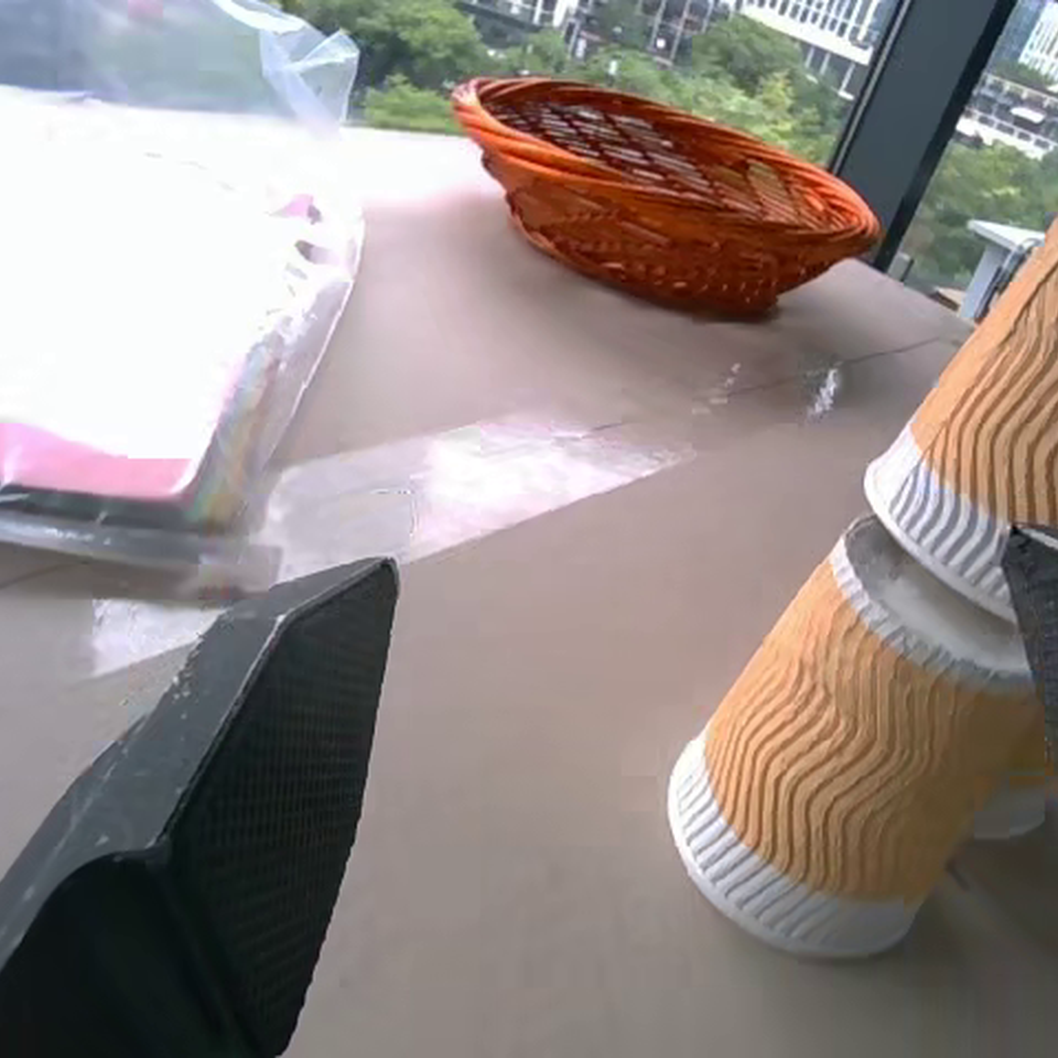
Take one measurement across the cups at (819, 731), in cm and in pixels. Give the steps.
Physical size ≈ 5.8 cm
Edges: (741, 675), (963, 834)
Apparent size = √((963 − 741)² + (834 − 675)²) = 273 px
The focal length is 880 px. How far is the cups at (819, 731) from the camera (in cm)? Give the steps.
Depth = focal length × physical size ÷ apparent size = 880 × 5.8 ÷ 273 = 18.7 cm
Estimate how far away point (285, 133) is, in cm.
45.0
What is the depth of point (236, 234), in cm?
36.0
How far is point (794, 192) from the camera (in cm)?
61.3
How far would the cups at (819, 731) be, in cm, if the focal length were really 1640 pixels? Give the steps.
Depth = focal length × physical size ÷ apparent size = 1640 × 5.8 ÷ 273 = 34.8 cm
